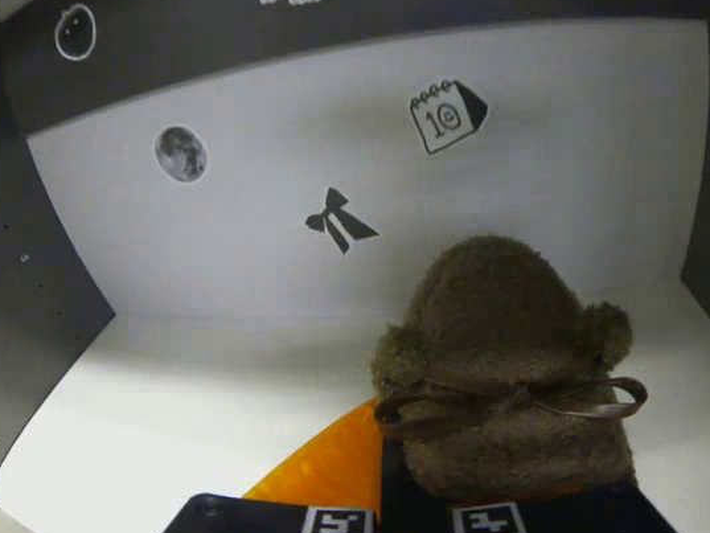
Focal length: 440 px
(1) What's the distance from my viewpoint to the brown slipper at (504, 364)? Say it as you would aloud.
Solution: Eleven centimetres.
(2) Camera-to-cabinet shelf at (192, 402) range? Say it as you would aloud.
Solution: Twenty-seven centimetres.
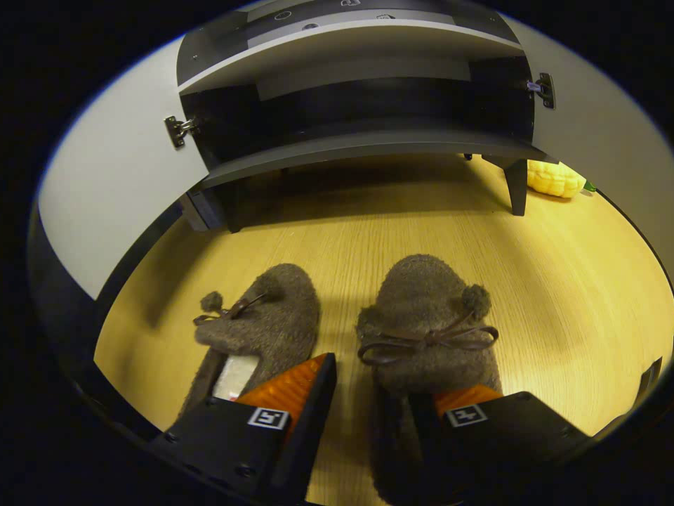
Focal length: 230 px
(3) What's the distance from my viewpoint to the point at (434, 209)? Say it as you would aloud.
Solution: Thirty-one centimetres.
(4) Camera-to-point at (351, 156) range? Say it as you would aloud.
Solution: Twenty-four centimetres.
